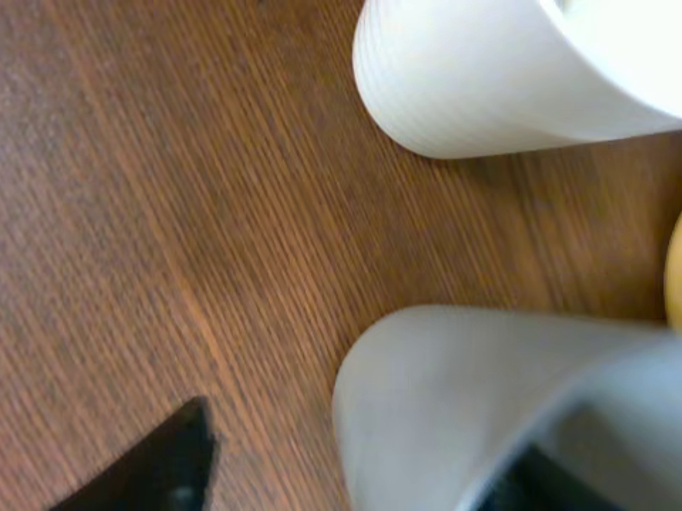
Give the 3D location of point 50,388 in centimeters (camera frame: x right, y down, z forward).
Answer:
(-7.5, 3.4, 11.8)

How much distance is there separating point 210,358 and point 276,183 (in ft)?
0.17

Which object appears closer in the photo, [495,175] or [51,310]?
[51,310]

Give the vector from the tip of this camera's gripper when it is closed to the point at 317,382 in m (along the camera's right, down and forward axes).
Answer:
(-0.005, 0.004, 0.042)

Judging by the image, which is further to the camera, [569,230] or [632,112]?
[569,230]

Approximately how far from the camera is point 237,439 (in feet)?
0.43

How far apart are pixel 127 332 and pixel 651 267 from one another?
0.592 ft

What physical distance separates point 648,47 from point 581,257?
0.251 ft

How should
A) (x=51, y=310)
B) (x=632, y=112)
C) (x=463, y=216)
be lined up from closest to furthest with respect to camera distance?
(x=632, y=112) < (x=51, y=310) < (x=463, y=216)

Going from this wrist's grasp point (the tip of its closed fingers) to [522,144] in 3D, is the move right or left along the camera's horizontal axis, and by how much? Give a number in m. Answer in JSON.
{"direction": "right", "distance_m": 0.041}

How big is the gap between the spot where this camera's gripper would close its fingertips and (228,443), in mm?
50

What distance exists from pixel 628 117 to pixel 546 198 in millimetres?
92

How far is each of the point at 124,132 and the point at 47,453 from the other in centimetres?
8.6

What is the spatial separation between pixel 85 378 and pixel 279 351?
51 mm

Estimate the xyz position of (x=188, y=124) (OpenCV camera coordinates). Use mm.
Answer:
(-42, -37, 128)

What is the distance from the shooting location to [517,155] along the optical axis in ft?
0.51

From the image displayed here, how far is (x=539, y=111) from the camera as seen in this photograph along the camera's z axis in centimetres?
8.0

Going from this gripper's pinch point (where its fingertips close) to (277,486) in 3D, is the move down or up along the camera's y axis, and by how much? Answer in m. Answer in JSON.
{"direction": "down", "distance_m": 0.033}

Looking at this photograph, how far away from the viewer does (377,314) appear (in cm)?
14.2

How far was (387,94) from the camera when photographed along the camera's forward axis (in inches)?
4.65

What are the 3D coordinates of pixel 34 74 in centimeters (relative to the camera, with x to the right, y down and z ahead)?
(-7.9, -4.7, 11.8)

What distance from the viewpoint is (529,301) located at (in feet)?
0.52

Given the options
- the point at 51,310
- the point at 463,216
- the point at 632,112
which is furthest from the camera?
the point at 463,216

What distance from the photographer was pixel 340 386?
0.13 meters

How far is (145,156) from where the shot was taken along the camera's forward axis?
0.12 meters

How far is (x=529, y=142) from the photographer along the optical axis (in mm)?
98

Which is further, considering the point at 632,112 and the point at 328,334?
the point at 328,334
